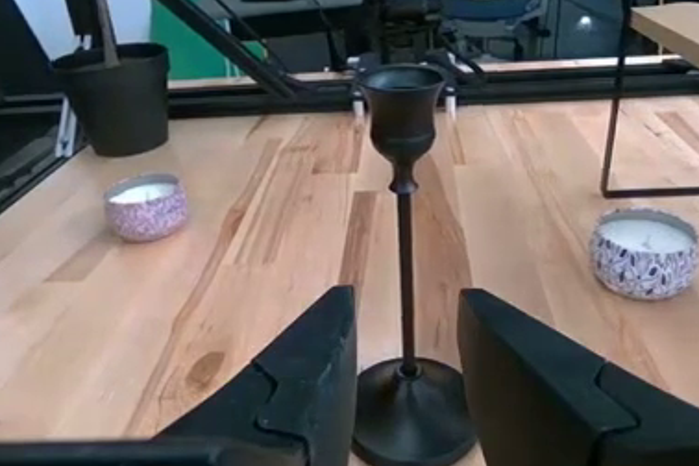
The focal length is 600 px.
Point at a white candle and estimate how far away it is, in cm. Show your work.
Pixel: (638, 233)
Edges: (603, 235), (688, 235)
Apparent span = 688 − 603 = 85 px
Real span ≈ 4.9 cm
Distance = focal length × real span ÷ apparent span = 600 × 4.9 ÷ 85 = 34.6 cm
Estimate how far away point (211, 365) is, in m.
0.34
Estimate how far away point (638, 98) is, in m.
0.69
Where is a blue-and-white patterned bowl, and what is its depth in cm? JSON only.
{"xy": [648, 269], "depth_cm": 34.6}
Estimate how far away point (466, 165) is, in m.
0.56
